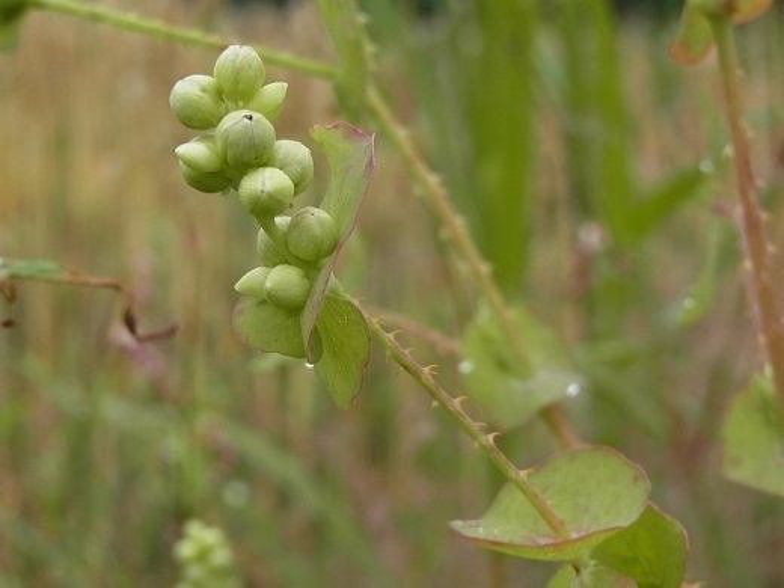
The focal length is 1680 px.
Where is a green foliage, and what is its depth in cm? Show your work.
Pixel: (575, 501)
Edges: (472, 540), (646, 478)
Size in the image = sqrt((646 - 472)^2 + (540 - 478)^2) = 185 px
Actual size ≈ 1.4 cm
Distance from the camera = focal length * actual size / size in the image = 1680 * 1.4 / 185 = 12.7 cm
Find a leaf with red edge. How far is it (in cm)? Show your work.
Pixel: (338, 204)
Edges: (308, 358), (353, 128)
Size in the image = sqrt((353 - 308)^2 + (358 - 128)^2) = 234 px
Actual size ≈ 1.6 cm
Distance from the camera = focal length * actual size / size in the image = 1680 * 1.6 / 234 = 11.5 cm
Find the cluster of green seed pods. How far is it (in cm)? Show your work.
Pixel: (254, 172)
Edges: (214, 67), (305, 302)
Size in the image = sqrt((305 - 214)^2 + (302 - 67)^2) = 252 px
Actual size ≈ 1.6 cm
Distance from the camera = focal length * actual size / size in the image = 1680 * 1.6 / 252 = 10.7 cm
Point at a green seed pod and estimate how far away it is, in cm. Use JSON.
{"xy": [245, 139], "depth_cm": 10.6}
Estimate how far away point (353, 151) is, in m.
0.12
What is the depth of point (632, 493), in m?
0.12
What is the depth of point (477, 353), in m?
0.19
